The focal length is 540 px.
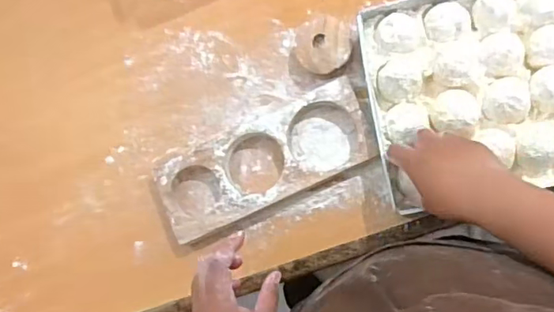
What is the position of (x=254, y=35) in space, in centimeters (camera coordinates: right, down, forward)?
(-2.2, -13.9, 65.4)

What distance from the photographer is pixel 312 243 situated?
594mm

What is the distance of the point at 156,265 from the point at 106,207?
3.60 inches

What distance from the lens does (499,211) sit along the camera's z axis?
434mm

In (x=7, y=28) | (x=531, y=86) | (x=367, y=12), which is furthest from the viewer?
(x=7, y=28)

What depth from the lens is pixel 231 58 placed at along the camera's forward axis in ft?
2.156

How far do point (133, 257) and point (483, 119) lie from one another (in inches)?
16.68

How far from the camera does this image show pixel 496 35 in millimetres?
555

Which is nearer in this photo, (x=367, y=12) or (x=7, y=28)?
(x=367, y=12)

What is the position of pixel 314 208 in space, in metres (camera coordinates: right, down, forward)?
(0.044, 0.060, 0.599)

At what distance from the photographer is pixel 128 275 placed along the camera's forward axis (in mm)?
640

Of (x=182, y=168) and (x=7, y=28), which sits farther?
(x=7, y=28)

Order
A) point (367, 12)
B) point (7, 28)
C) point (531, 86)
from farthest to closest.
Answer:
point (7, 28) → point (367, 12) → point (531, 86)

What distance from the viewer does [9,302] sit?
673 mm

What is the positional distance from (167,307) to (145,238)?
85mm

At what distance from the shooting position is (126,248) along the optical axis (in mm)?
645

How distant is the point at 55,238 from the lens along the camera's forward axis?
66.4cm

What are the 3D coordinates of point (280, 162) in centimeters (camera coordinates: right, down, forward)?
(0.6, 0.8, 61.1)

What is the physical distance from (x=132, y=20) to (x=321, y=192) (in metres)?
0.314

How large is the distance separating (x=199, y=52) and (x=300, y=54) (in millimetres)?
128

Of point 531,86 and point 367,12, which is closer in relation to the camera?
point 531,86

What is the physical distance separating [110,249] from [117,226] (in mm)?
29

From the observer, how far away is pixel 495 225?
0.437 meters
